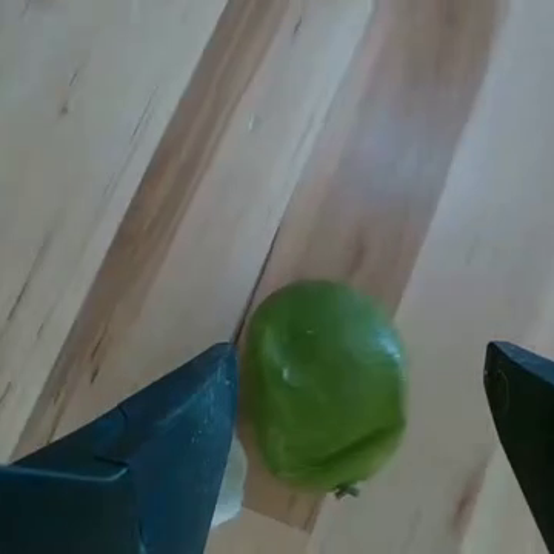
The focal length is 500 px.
the green lime, width
=> 3.7 centimetres
